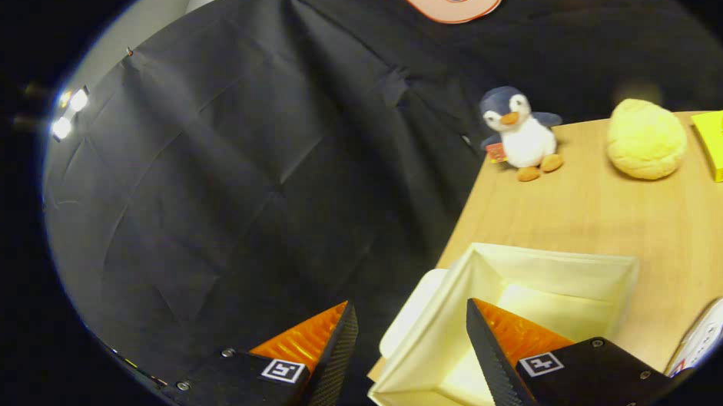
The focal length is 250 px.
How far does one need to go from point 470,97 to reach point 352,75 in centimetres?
40.1

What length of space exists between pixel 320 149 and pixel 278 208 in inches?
9.04

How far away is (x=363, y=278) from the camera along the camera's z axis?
0.771 meters

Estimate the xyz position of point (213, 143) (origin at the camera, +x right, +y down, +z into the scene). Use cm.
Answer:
(-42.9, -18.6, 61.0)

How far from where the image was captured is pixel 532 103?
1.776 ft

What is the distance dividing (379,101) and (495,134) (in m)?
0.454

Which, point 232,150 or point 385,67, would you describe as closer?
point 232,150

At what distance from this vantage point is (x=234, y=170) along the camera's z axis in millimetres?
634

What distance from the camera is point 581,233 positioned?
0.926ft

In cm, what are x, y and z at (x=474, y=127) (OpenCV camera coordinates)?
(38.7, -31.1, 78.4)

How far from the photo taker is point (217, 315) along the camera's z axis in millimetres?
580

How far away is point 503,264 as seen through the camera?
0.240m

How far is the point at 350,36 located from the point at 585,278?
961 mm

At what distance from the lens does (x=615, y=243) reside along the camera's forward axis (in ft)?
0.722

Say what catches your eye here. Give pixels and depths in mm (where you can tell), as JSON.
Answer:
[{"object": "shoe", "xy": [705, 334]}, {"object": "open box", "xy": [521, 276], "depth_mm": 244}, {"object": "yellow ball", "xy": [645, 138]}, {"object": "penguin", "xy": [521, 134], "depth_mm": 394}]

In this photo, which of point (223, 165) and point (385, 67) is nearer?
point (223, 165)

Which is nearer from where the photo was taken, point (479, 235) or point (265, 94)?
point (479, 235)

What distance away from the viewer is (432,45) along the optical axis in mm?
601
